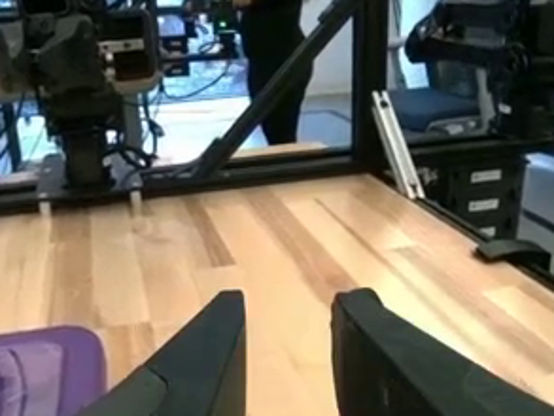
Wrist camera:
depth at pixel column 165, row 365: 75 millimeters
pixel column 171, row 358 depth: 77 millimeters
Distance (pixel column 524, row 269, pixel column 171, row 358): 531 millimeters
